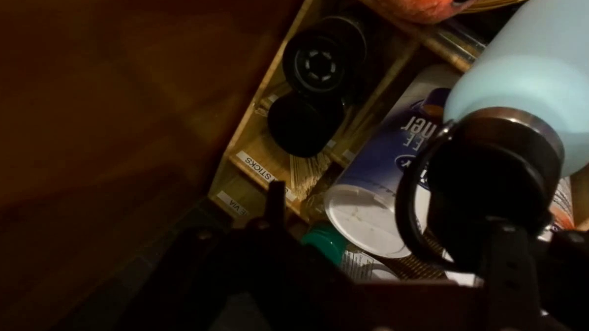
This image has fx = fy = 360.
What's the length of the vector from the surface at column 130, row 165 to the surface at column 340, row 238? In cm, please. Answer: 18.8 centimeters
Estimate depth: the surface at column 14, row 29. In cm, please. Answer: 12.9 centimeters
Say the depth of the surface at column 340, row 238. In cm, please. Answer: 33.1 centimeters
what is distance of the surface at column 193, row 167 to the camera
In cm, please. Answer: 38.4 centimeters
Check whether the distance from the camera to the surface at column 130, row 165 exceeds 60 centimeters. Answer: no
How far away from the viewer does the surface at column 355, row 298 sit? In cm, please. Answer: 7.9 centimeters
